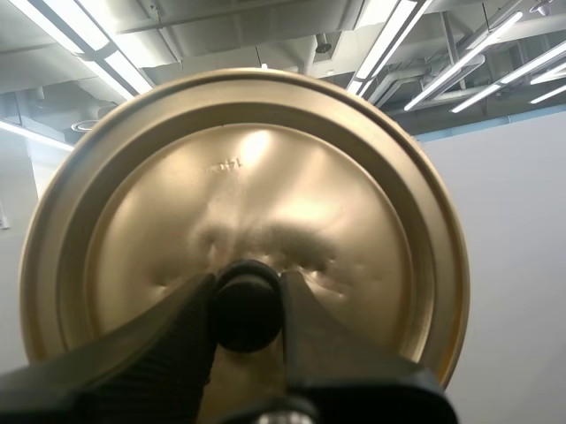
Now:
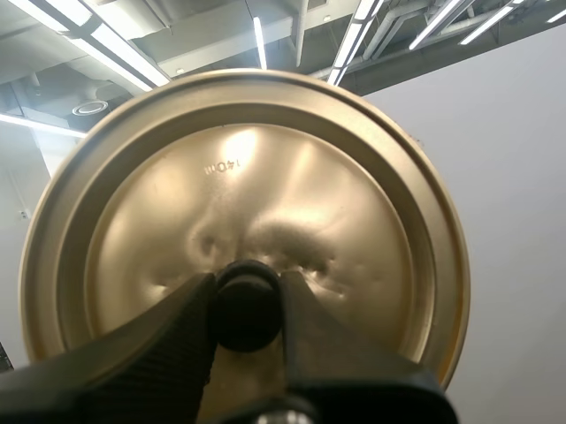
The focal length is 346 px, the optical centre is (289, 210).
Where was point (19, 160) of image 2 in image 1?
[7, 167]
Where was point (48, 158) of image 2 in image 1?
[37, 168]
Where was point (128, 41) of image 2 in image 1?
[139, 69]
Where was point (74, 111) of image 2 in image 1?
[73, 127]
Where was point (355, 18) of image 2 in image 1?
[357, 76]
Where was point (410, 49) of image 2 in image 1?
[405, 109]
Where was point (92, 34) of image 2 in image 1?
[105, 59]
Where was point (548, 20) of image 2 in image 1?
[531, 101]
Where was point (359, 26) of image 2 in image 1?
[359, 83]
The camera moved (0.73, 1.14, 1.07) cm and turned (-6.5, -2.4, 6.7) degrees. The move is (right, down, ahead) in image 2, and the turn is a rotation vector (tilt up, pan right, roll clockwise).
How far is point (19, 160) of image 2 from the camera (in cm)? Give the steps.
Same point in image 1: (7, 167)
Lens distortion: small
Without the rotation = (7, 167) rotated by (6.5, 2.4, -6.7) degrees = (21, 161)
Shift in x = 21 − 19 = 2 px, too small to triangulate
Depth ≈ 314.3 cm
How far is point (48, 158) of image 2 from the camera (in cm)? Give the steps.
Same point in image 1: (37, 168)
Lens distortion: small
Without the rotation = (37, 168) rotated by (6.5, 2.4, -6.7) degrees = (50, 158)
Shift in x = 50 − 48 = 2 px, too small to triangulate
Depth ≈ 322.5 cm
